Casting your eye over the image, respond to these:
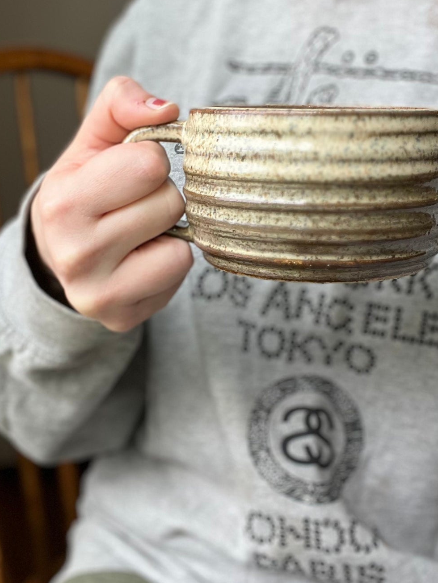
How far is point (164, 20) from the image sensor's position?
2.38ft

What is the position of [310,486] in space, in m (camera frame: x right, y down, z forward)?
(0.08, 0.16, 0.60)

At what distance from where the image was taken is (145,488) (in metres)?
0.70

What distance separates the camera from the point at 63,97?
155 centimetres

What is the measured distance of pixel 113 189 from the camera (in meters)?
0.40

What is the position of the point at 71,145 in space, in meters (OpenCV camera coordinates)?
(-0.10, -0.10, 0.47)

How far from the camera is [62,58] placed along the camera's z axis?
924mm

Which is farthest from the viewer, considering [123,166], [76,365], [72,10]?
[72,10]

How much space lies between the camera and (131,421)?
0.73 metres

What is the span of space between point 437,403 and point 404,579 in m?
0.14

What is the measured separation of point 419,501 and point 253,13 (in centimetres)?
48

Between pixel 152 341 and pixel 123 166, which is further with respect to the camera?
pixel 152 341

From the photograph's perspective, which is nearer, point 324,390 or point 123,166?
point 123,166

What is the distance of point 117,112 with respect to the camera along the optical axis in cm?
42

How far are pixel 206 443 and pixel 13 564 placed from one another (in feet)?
3.28

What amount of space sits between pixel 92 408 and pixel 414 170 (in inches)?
16.4

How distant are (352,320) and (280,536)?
0.19 metres

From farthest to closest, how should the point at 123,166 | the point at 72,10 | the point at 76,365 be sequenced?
the point at 72,10 > the point at 76,365 > the point at 123,166

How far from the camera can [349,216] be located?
1.05 feet

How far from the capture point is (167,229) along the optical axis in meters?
0.42

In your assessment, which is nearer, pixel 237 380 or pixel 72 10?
pixel 237 380

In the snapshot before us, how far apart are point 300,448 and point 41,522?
0.47 metres

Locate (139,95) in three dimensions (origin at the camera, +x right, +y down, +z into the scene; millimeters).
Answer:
(-47, -116, 423)
